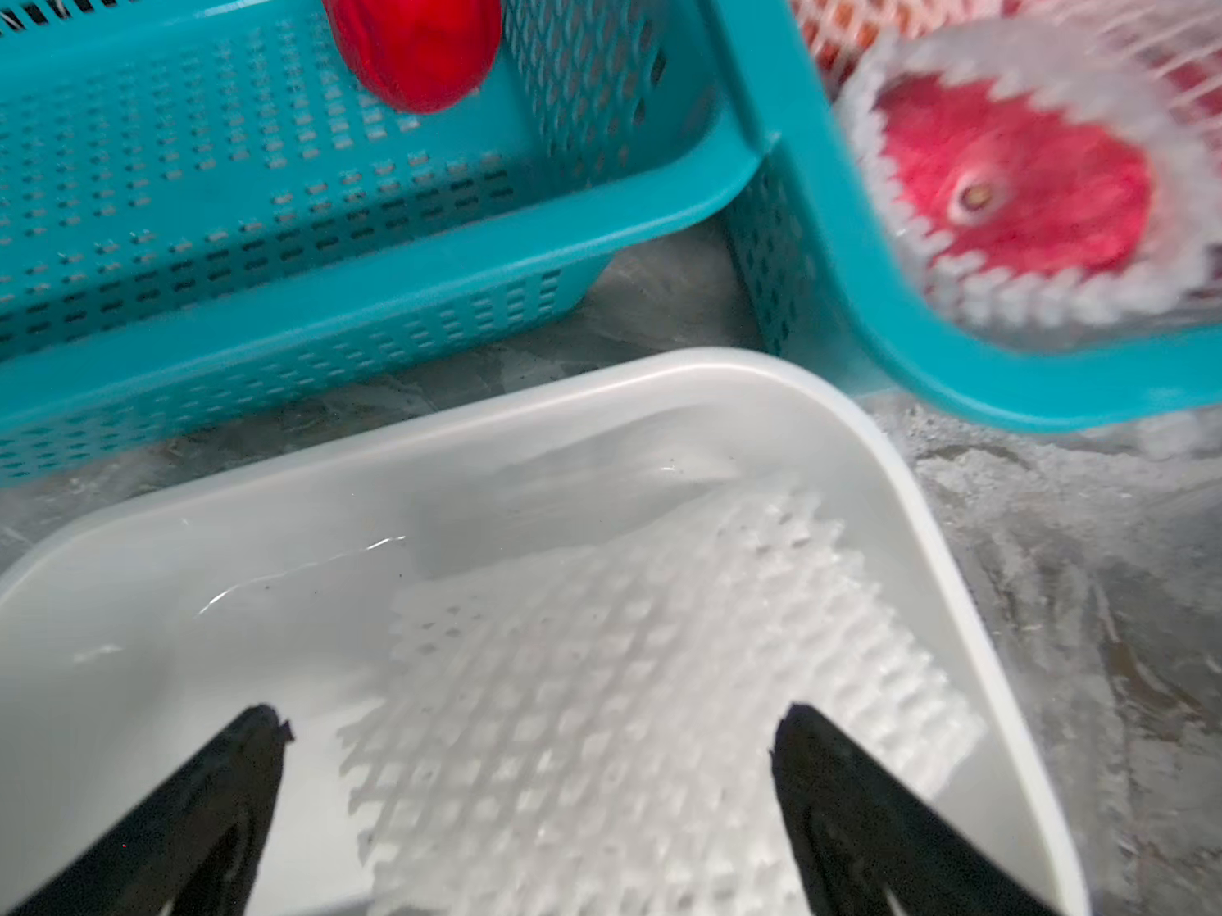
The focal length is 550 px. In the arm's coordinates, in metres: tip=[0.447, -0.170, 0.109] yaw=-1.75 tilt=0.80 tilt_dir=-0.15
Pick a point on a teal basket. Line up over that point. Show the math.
Teal basket: at (106, 224)
Going straight down, the gripper lands at: (542, 690)
Error right in the image ~ -0.186 m
Error up in the image ~ 0.173 m
Image right, in the arm's axes = (cos(yaw), sin(yaw)) = (cos(-1.75), sin(-1.75)) = (-0.178, -0.984)
Image up, in the arm's axes = (-sin(yaw), cos(yaw)) = (0.984, -0.178)
Move = error right * image right + error up * image up = -0.186 * (-0.178, -0.984) + 0.173 * (0.984, -0.178) = (0.203, 0.152) m
New position = tip + move = (0.447, -0.170) + (0.203, 0.152) = (0.650, -0.018) m
Distance to move = sqrt(0.203**2 + 0.152**2) = 0.254 m
Lined up already (within 0.02 m)? 0.254 >= 0.02, so no
